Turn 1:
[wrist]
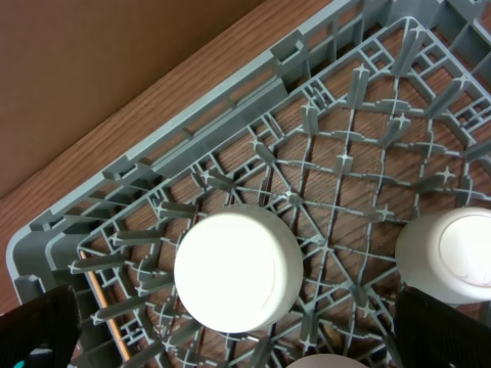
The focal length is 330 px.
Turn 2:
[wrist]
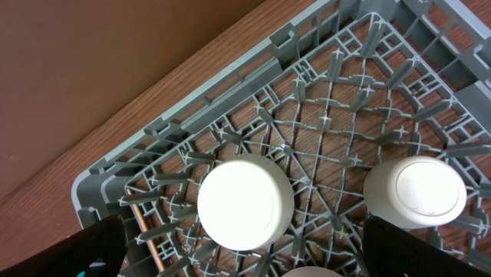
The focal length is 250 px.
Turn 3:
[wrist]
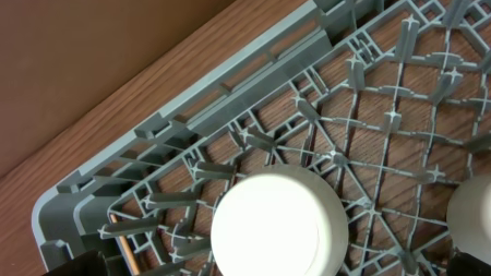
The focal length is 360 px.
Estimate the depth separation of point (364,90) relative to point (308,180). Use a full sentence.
Behind point (308,180), at a greater camera distance, sits point (364,90), by 6.0 centimetres.
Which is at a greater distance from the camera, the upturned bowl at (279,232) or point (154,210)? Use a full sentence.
Of the upturned bowl at (279,232) and point (154,210), the one farther from the camera is point (154,210).
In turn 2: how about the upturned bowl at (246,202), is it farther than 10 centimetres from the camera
yes
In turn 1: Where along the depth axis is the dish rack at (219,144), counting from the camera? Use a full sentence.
The dish rack at (219,144) has a depth from the camera of 37.7 centimetres.
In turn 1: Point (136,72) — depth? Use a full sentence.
The distance from the camera to point (136,72) is 39.5 centimetres.
